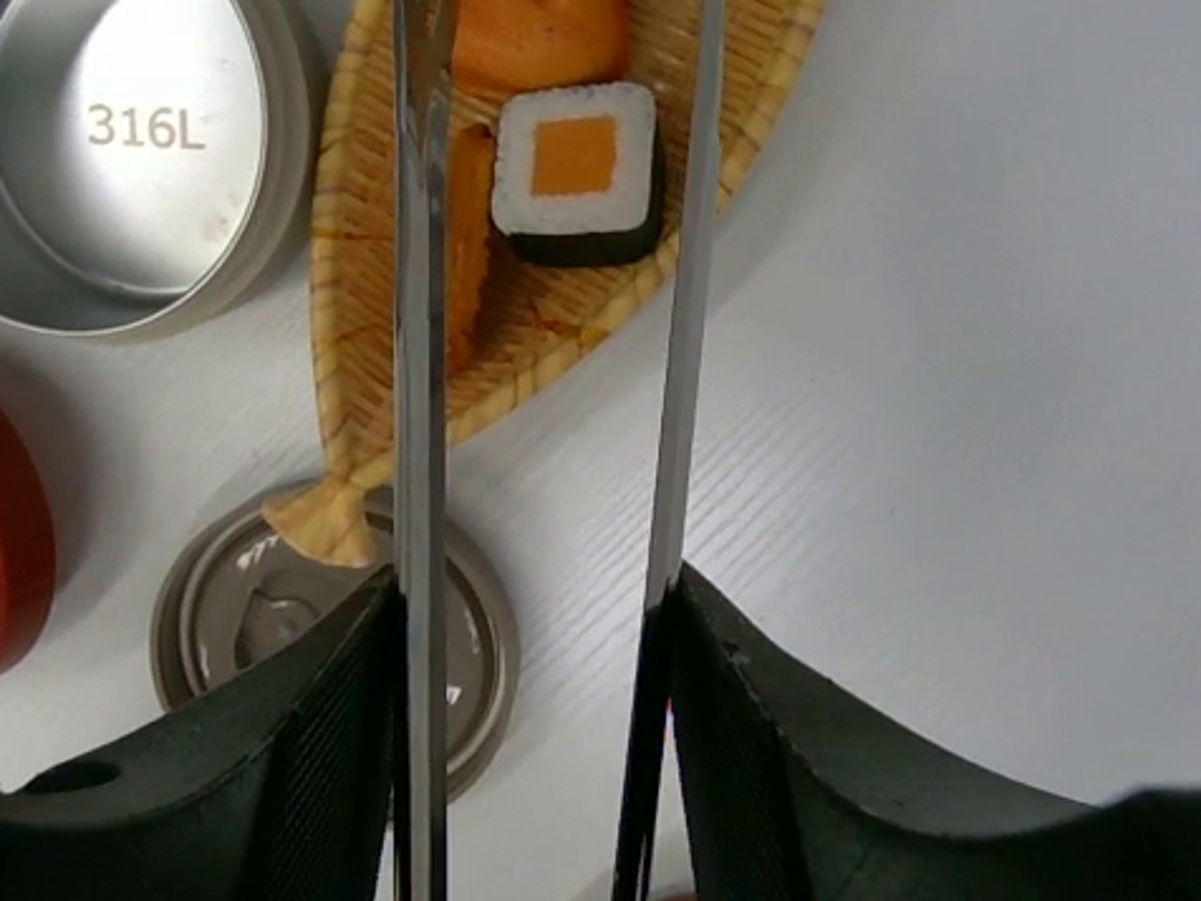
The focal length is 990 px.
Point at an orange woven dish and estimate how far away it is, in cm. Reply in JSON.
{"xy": [543, 319], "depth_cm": 26.9}
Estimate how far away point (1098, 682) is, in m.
0.306
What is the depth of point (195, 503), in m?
0.315
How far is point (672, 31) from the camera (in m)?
0.263
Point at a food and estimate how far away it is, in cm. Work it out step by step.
Location: (576, 200)
Edges: (577, 89), (577, 266)
Span in pixels = 266 - 89 = 177 px
Real span ~ 4.4 cm
Depth = focal length * real span / span in pixels = 990 * 4.4 / 177 = 24.6 cm
